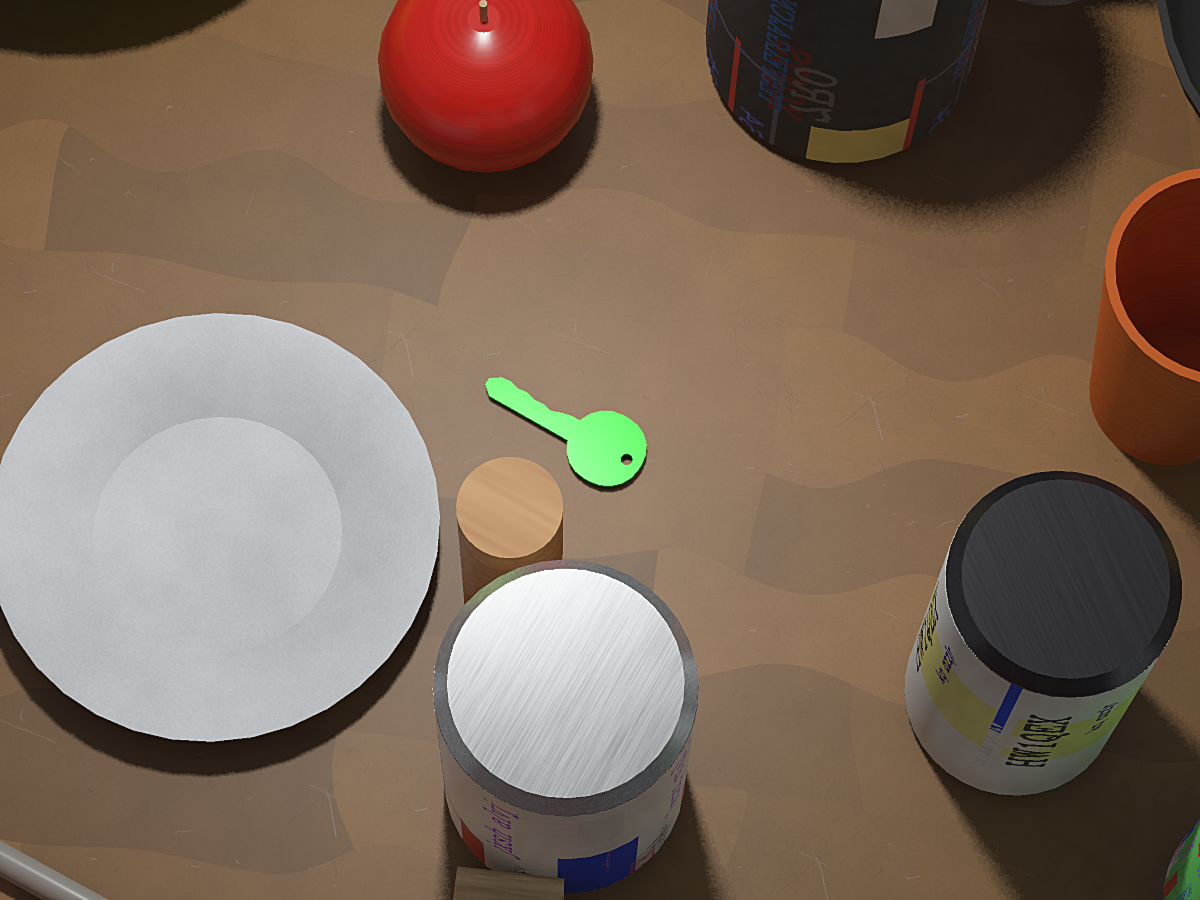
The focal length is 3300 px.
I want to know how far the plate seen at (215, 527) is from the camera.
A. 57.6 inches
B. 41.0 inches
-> B
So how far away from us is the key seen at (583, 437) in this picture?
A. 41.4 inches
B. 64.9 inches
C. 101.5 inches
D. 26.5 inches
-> A
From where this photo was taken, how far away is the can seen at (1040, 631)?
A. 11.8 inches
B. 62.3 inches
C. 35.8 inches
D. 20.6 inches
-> C
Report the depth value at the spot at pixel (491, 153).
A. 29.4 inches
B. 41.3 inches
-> B
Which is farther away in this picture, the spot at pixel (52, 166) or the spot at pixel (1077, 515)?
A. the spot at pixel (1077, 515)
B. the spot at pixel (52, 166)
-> B
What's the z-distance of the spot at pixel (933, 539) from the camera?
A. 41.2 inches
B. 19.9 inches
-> A
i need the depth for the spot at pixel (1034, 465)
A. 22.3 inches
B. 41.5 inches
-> B
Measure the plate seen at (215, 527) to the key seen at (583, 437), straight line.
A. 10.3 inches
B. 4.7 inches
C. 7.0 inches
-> B
